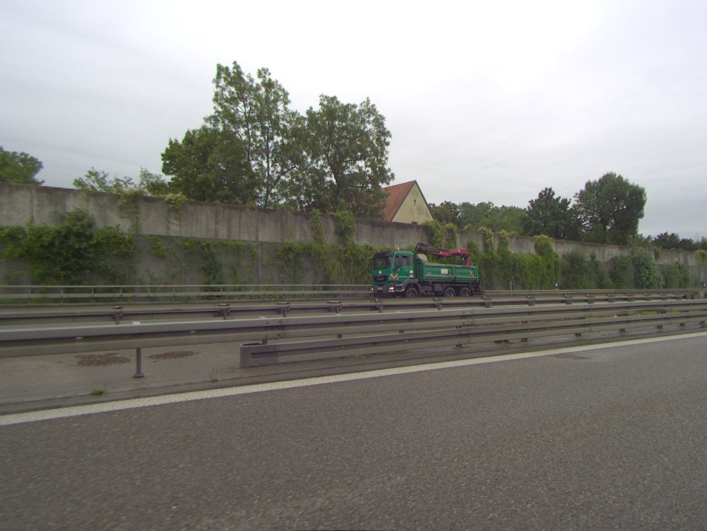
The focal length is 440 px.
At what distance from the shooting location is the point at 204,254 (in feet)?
89.0

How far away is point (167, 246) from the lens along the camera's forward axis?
25.8 meters

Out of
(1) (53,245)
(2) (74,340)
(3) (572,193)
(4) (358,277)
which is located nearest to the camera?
(2) (74,340)

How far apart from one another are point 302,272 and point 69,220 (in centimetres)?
1443

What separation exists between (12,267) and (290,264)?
15641 millimetres

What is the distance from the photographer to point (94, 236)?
2320cm

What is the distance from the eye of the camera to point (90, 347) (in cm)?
518

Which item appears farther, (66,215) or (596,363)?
(66,215)

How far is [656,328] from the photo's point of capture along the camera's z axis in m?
11.9

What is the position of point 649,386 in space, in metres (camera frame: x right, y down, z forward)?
(3.80, 1.48, 5.68)

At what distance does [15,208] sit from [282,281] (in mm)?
14662

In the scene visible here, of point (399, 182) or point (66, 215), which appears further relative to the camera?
point (399, 182)

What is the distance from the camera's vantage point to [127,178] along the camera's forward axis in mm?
73124

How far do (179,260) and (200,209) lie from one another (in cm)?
349

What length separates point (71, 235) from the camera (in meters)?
22.2

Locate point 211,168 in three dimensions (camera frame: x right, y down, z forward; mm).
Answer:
(-10843, -7080, 32956)

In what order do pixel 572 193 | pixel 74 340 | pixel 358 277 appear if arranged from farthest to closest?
pixel 572 193, pixel 358 277, pixel 74 340

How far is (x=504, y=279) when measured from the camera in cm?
4534

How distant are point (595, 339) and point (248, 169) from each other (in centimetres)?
2595

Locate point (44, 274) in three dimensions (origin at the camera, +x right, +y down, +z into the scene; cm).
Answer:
(-1614, 44, 2229)

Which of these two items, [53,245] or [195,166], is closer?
[53,245]

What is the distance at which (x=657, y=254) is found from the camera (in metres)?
66.5

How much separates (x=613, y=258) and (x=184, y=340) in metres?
64.0
